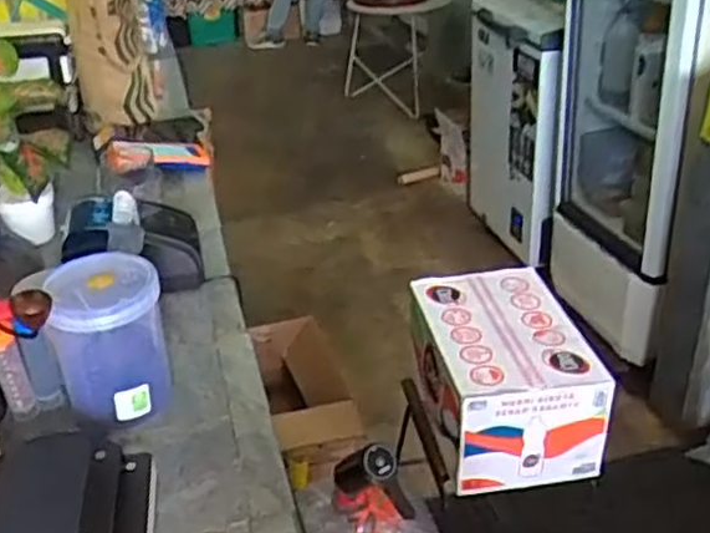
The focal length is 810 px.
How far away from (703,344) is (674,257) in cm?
30.8

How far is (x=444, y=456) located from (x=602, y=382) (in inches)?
12.43

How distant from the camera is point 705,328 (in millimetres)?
2248

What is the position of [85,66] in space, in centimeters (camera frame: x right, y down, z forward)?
(-54.3, -40.1, 160.3)

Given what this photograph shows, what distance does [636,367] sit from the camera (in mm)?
2509

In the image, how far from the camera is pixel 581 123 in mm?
2721

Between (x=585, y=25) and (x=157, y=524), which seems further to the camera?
(x=585, y=25)

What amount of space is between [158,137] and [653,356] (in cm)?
172.7

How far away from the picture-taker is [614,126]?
2.62 m

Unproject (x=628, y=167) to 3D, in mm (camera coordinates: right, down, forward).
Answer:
(861, -312, 2589)

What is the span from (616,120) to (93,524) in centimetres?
230.1

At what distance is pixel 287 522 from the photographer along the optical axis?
29.00 inches

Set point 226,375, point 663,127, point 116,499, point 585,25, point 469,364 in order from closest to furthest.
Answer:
point 116,499 → point 226,375 → point 469,364 → point 663,127 → point 585,25

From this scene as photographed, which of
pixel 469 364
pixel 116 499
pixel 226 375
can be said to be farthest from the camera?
pixel 469 364

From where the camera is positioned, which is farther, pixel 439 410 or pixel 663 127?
pixel 663 127

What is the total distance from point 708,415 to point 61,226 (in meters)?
1.87

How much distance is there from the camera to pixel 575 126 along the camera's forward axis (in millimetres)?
2740

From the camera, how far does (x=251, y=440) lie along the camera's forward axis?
2.733 feet

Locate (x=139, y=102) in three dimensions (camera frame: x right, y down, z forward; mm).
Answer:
(-460, -349, 1708)

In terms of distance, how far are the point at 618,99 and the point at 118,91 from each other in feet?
5.29

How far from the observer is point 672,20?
2128mm

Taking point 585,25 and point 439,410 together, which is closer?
point 439,410

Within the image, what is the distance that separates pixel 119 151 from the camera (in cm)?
144.3
